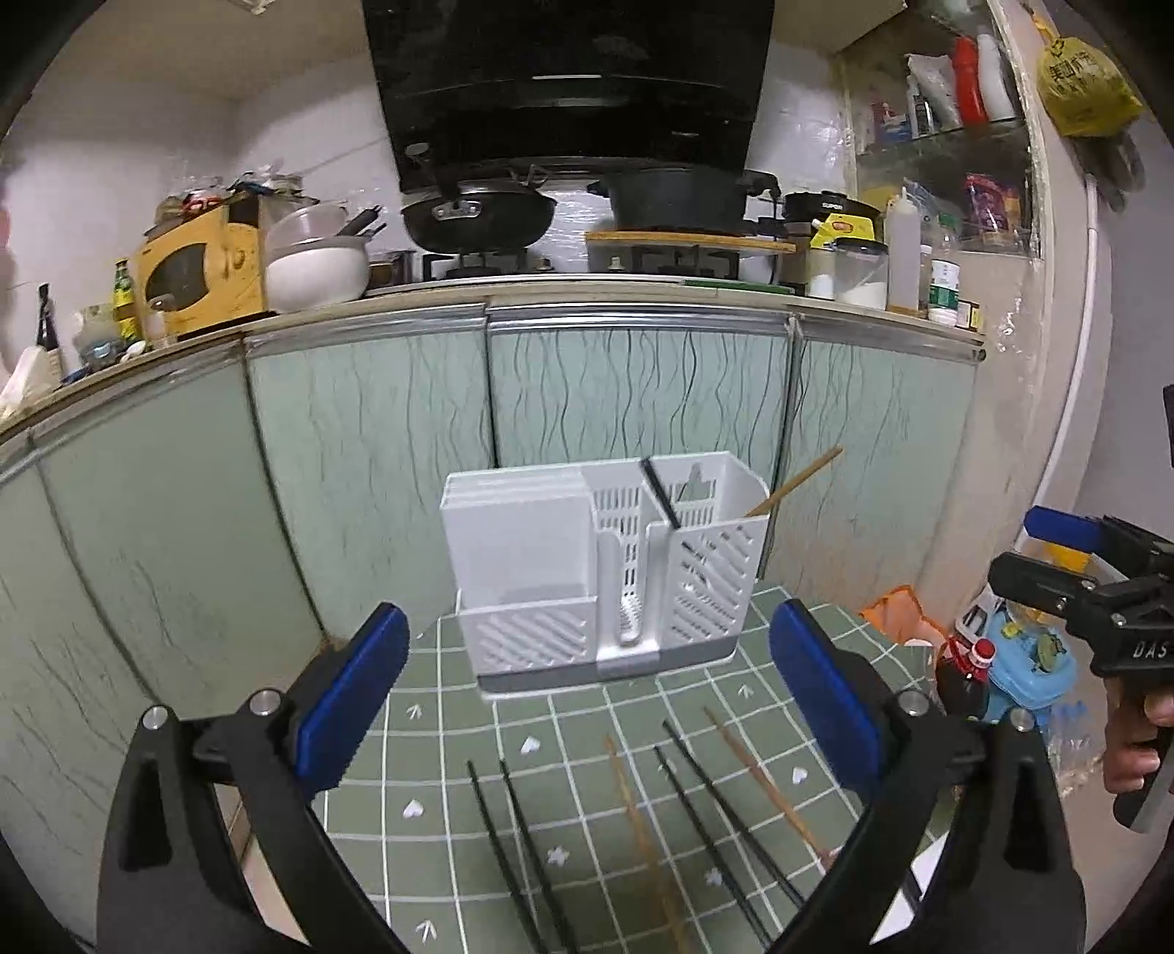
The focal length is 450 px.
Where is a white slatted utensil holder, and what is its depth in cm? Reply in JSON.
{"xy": [577, 581], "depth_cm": 33.1}
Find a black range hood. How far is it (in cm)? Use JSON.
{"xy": [625, 100], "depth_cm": 75.7}
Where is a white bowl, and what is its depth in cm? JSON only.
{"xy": [332, 269], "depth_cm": 56.8}
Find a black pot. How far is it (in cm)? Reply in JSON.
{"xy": [690, 197], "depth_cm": 70.5}
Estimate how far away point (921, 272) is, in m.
0.62
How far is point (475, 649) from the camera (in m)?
0.33
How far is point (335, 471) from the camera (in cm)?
69.2
